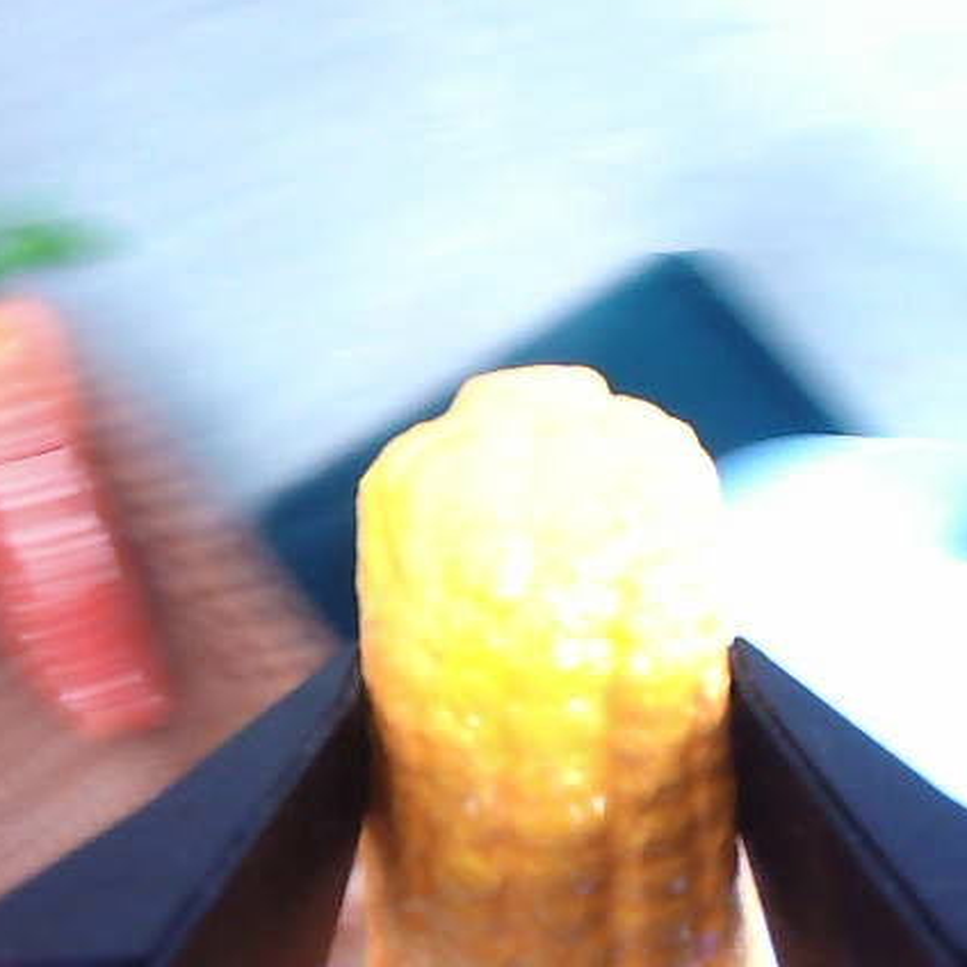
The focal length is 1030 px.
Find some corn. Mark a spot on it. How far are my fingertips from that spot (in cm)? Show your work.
Where the fingertips would meet: at (559, 669), depth ≈ 12.3 cm
Corn: at (546, 660), depth ≈ 8.9 cm
Ahead = object depth − fingertip depth = 8.9 − 12.3 = -3.4 cm
Right of the fingertips ≈ -0.1 cm
Down from the fingertips ≈ -0.9 cm
Distance = √(ahead² + right² + down²) = √((-3.4)² + (-0.1)² + (-0.9)²) = 3.5 cm
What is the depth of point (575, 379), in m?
0.108
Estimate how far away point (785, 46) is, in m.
0.621
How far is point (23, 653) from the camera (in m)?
0.344
